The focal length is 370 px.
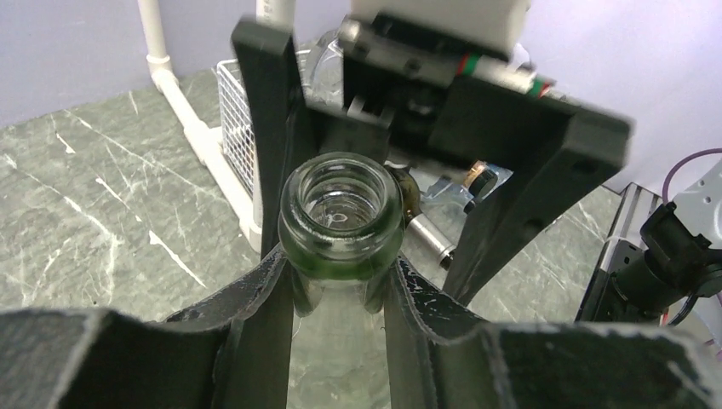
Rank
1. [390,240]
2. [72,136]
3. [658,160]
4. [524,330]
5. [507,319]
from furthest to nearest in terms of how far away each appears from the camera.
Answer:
[658,160], [72,136], [507,319], [390,240], [524,330]

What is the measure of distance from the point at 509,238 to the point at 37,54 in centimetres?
61.3

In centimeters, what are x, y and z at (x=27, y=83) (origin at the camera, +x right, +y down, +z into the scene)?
(-43.7, -16.1, 47.8)

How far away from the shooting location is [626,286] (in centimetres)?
45.9

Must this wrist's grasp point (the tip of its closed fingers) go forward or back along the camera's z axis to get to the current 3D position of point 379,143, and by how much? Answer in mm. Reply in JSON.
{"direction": "forward", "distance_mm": 29}

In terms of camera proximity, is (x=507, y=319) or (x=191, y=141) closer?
(x=507, y=319)

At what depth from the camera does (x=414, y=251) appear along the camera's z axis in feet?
1.528

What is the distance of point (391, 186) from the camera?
97 mm

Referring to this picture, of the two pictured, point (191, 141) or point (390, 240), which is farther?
point (191, 141)

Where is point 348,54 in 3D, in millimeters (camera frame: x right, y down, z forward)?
(-4, -58, 139)

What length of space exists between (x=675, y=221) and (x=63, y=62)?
2.565 feet

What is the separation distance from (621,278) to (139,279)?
0.572 metres

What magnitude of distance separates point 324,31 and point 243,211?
0.600 meters

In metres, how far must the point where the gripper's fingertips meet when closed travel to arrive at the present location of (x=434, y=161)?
0.079

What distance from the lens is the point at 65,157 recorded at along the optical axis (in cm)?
46.4

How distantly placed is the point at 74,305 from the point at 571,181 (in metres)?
0.419

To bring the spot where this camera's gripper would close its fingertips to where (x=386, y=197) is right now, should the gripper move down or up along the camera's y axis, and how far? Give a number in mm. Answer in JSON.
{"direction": "up", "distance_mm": 20}

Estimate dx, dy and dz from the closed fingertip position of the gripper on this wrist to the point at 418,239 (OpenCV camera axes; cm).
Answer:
(7.4, 2.0, 27.8)

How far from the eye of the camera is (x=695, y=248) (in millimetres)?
373

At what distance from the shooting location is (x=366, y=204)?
10.1cm

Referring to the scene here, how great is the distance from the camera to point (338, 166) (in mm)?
98

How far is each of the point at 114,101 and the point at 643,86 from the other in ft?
2.761

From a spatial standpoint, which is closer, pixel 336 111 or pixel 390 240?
pixel 390 240

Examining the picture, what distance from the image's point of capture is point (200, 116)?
0.571 meters

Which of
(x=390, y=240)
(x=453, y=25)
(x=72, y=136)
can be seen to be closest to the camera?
(x=390, y=240)

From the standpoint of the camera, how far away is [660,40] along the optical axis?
0.556 metres

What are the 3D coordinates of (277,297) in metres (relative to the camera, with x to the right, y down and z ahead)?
(-0.021, 0.023, 0.092)
